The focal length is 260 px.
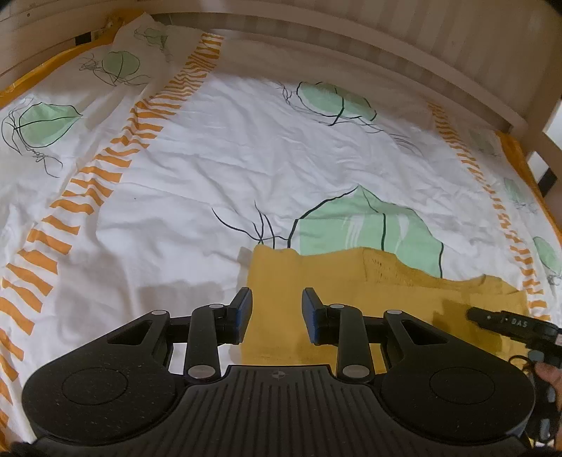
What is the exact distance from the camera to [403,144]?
55.5 centimetres

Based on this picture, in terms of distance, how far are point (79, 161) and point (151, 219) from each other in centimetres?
20.7

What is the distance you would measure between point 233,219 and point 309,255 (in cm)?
10.6

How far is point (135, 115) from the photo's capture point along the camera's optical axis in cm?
42.7

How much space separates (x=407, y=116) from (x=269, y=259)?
0.721m

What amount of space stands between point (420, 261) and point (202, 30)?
3.253 ft

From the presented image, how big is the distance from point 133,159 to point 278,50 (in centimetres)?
67.1

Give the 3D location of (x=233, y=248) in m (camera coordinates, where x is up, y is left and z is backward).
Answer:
(-0.014, 0.052, -0.302)

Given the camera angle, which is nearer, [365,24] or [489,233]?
[489,233]

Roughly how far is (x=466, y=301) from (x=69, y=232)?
1.779 feet

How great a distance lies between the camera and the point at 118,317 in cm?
21.2

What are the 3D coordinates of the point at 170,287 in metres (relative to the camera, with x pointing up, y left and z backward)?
(-0.053, 0.109, -0.249)

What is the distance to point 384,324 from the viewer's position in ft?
0.299

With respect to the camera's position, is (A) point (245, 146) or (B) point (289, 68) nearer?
(A) point (245, 146)

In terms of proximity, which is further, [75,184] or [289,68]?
[289,68]

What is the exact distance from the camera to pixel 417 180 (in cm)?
46.4

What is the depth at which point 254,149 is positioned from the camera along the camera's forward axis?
1.418ft

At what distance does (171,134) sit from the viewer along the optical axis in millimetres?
413

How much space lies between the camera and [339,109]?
600 millimetres

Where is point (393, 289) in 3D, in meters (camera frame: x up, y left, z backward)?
(-0.067, -0.144, -0.297)

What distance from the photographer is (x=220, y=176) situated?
37.4cm

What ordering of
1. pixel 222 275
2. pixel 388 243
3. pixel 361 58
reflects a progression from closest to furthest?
pixel 222 275 < pixel 388 243 < pixel 361 58

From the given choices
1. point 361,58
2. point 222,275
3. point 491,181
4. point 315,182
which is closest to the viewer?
point 222,275
